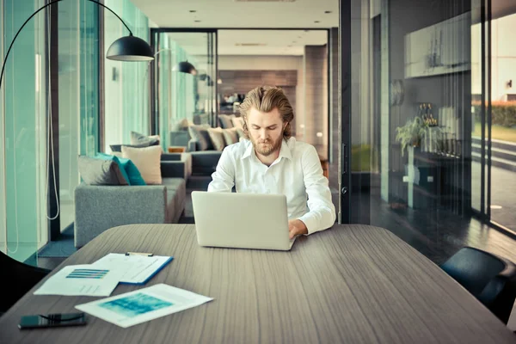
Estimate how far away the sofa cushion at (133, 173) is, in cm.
529.3
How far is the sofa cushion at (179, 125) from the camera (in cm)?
1046.1
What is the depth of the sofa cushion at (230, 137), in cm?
1039.8
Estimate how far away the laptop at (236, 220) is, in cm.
205.7
